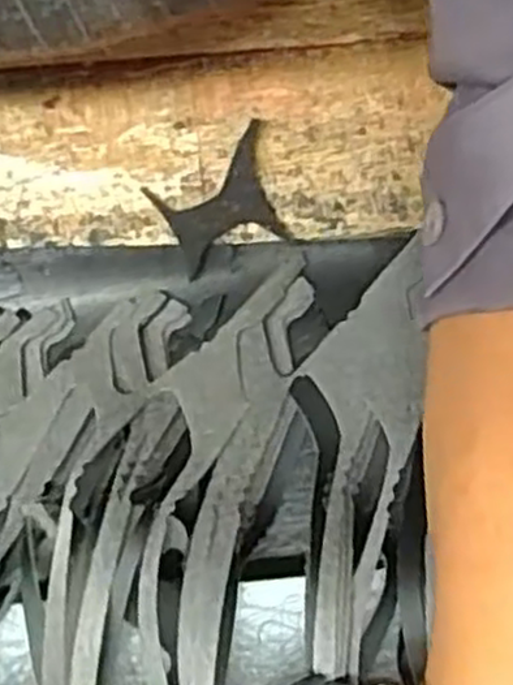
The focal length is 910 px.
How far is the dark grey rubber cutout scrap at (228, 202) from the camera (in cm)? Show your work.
Edge pixels: (141, 191), (262, 124)
Real span ≈ 5.1 cm
Span in pixels = sqrt((262 - 141)^2 + (191 - 124)^2) = 138 px
Distance from the camera = focal length * real span / span in pixels = 910 * 5.1 / 138 = 33.6 cm
